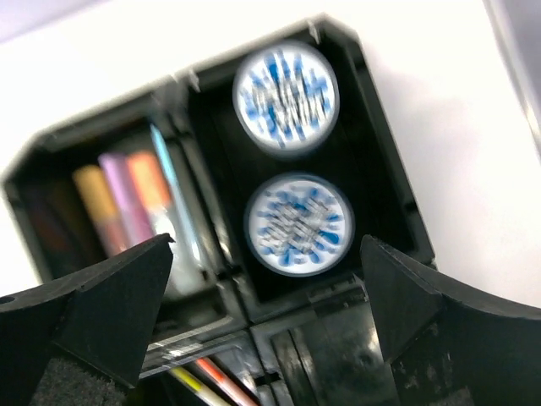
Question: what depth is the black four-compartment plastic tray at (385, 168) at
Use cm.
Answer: From the lens, the black four-compartment plastic tray at (385, 168) is about 20.2 centimeters away.

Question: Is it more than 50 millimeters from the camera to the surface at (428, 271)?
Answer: Yep

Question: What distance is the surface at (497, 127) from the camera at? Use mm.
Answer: From where the picture was taken, the surface at (497, 127) is about 269 millimeters away.

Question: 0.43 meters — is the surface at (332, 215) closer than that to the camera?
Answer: Yep

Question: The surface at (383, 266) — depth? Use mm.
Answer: The camera sees the surface at (383, 266) at a depth of 119 millimeters.

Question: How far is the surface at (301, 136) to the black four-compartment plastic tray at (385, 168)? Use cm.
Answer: Straight-line distance, the surface at (301, 136) to the black four-compartment plastic tray at (385, 168): 5.5 centimeters.

